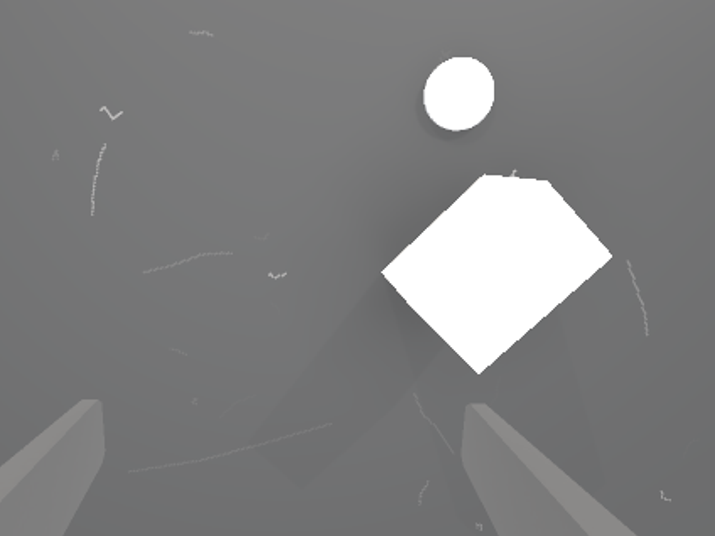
Prompt: Tell me which way, left or right, the TCP should go for the block at [496, 265]. Reply in plain English.
Response: To bring the tool in line with the block at [496, 265], nudge it right.

Prompt: Is the block at [496, 265] beyond where the jaws end up after a 2 cm advance along their pointing direction? Reply YES or NO.
Response: YES.

Prompt: Does the extended centerline of the gripper come within 3 cm of the spot at [326, 110]? Reply YES or NO.
Response: NO.

Prompt: Horizontally speaking, is the coin at [459, 93] right of the tool tip? Reply YES or NO.
Response: YES.

